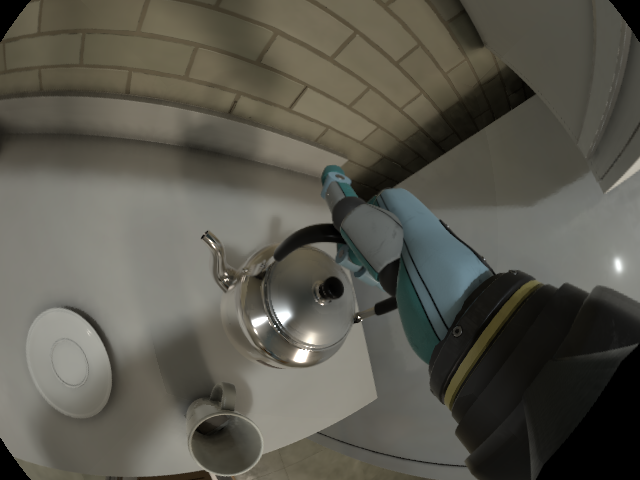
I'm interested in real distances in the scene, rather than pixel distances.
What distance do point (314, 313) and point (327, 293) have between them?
0.024 metres

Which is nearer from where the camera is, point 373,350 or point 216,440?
point 216,440

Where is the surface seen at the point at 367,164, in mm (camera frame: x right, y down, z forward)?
(136, -217, 616)

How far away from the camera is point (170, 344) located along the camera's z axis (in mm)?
249

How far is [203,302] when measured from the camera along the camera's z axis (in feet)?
1.006

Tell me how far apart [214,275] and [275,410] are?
0.258 m

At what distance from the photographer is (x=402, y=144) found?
55.1 centimetres

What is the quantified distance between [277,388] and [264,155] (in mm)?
468

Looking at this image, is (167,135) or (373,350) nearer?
(167,135)

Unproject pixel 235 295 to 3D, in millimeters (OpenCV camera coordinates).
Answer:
(-81, 53, 202)

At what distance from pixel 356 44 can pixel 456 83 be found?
0.257m

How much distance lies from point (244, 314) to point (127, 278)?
0.218 m

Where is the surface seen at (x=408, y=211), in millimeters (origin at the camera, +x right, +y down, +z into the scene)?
(44, -14, 106)

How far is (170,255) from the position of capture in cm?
30.0

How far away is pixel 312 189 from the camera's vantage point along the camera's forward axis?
0.565 metres

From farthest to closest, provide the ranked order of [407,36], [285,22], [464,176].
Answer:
[464,176] → [407,36] → [285,22]

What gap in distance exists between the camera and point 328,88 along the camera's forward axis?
0.359m

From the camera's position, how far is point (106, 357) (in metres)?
0.168

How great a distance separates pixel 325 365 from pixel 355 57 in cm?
56.5

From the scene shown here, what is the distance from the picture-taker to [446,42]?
0.260m

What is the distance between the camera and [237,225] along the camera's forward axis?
39.7 cm

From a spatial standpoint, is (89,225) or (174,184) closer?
(89,225)

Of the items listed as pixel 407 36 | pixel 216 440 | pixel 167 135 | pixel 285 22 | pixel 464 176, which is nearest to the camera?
pixel 216 440
